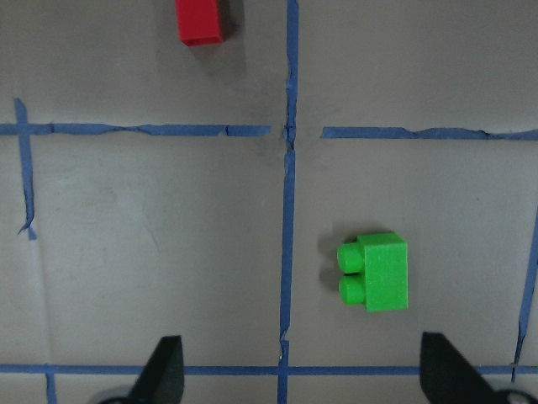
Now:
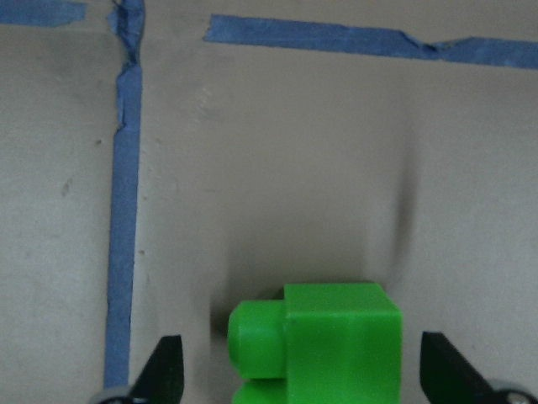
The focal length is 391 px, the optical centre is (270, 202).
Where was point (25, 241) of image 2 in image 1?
[246, 225]
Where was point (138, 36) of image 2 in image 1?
[293, 138]
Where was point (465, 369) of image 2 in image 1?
on the gripper
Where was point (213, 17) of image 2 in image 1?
[324, 127]
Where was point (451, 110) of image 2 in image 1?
[426, 159]
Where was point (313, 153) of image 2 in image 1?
[368, 181]
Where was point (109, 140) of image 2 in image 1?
[282, 181]
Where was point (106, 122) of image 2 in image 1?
[280, 174]
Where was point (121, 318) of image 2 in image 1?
[288, 254]
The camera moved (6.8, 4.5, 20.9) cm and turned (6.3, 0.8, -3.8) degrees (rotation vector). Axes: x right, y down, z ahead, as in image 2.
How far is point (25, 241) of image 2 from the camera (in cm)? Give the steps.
In image 1: (246, 225)
Lens distortion: small
Corrected for the turn = (246, 225) rotated by (-6.3, -0.8, 3.8) degrees = (237, 267)
Shift in x = 237 - 25 = 212 px
Pixels from centre = 237 - 270 = -33 px
Depth = (focal length · move right - pixels from centre · move ahead) / shift = (391 · 6.8 - (-33) · 20.9) / 212 = (2658.8 - (-689.7)) / 212 = 3348.5 / 212 = 15.8 cm
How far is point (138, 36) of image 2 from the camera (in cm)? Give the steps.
In image 1: (293, 138)
Lens distortion: small
Corrected for the turn = (293, 138) rotated by (-6.3, -0.8, 3.8) degrees = (290, 183)
Shift in x = 290 - 138 = 152 px
Pixels from centre = 290 - 270 = 20 px
Depth = (focal length · move right - pixels from centre · move ahead) / shift = (391 · 6.8 - 20 · 20.9) / 152 = (2658.8 - 418) / 152 = 2240.8 / 152 = 14.7 cm
